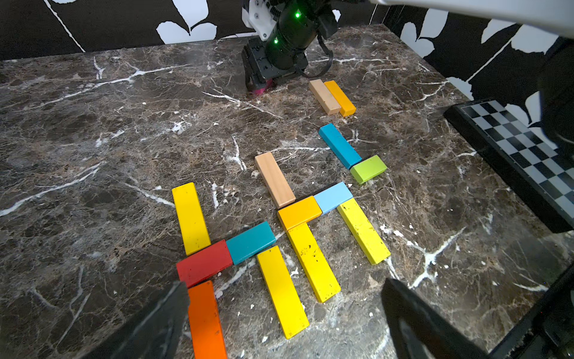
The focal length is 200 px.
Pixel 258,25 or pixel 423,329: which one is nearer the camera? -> pixel 423,329
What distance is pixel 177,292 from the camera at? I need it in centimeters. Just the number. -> 9
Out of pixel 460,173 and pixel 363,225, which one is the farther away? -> pixel 460,173
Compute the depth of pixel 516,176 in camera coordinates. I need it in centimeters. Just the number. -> 39
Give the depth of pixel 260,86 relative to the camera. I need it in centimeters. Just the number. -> 37
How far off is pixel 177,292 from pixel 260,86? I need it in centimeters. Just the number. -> 35
